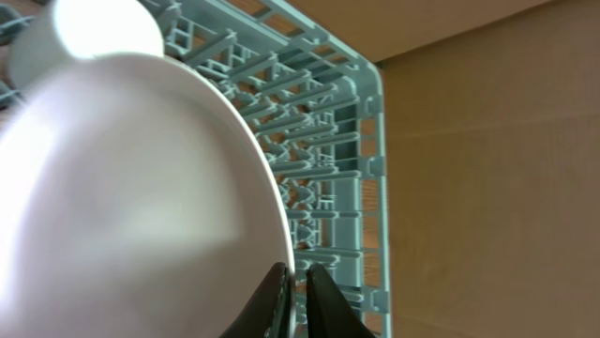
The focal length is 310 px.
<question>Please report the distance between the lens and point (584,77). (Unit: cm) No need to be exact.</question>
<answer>approx. 44 centimetres</answer>
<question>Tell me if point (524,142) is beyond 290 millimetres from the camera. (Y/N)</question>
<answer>Y</answer>
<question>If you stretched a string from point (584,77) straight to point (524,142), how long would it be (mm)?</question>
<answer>approx. 115 millimetres</answer>
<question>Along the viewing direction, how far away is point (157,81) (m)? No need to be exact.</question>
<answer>approx. 0.10 metres</answer>
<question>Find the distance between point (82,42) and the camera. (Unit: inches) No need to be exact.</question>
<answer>approx. 6 inches</answer>
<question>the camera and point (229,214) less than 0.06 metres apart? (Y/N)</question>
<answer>N</answer>
